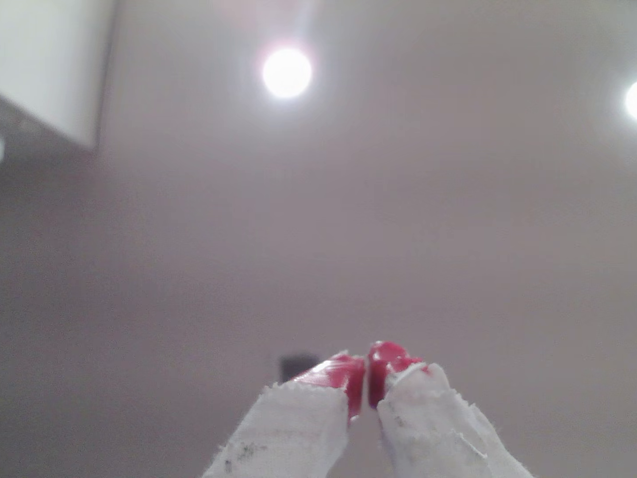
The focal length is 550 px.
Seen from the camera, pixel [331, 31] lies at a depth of 4.0 feet.
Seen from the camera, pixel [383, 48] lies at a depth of 4.0 feet.
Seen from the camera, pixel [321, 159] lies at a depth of 3.9 feet.
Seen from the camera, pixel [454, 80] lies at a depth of 4.0 feet.
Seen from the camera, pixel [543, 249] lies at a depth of 3.8 feet.
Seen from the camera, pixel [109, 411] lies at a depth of 3.8 feet.
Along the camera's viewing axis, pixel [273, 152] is 4.0 feet out.
